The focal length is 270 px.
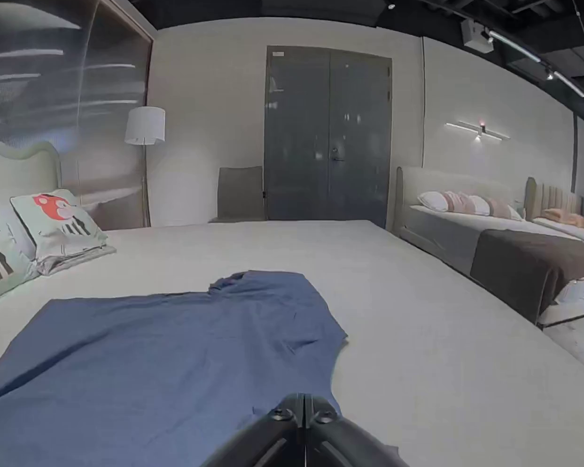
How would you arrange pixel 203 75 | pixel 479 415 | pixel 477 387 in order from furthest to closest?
1. pixel 203 75
2. pixel 477 387
3. pixel 479 415

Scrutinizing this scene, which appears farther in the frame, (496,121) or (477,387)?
(496,121)

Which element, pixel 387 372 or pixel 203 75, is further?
pixel 203 75

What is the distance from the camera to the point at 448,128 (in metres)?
2.88

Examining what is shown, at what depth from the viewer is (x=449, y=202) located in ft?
8.18

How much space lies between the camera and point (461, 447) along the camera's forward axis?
0.17 meters

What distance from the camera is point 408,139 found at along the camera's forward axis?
292.1cm

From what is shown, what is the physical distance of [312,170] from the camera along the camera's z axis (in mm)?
2968

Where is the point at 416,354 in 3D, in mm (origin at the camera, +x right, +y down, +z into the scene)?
(182, 172, 334)

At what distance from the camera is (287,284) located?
0.55 metres

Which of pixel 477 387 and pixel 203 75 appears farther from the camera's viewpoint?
pixel 203 75

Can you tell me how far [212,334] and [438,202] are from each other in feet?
8.98

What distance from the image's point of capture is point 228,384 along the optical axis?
275mm

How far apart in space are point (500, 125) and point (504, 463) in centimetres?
426.1

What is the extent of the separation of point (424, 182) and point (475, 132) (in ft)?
3.97

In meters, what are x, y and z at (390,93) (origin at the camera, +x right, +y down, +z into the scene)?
(1.114, -1.704, 2.801)

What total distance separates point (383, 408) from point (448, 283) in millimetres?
475

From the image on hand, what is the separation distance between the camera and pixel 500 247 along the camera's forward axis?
1.35m

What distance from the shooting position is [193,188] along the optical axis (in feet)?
9.47

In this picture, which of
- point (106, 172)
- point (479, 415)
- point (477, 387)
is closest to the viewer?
point (479, 415)

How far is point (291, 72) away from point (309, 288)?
292.1 cm

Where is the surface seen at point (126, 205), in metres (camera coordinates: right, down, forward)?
(-1.652, -0.343, 2.379)

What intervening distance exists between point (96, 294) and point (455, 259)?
7.176 ft
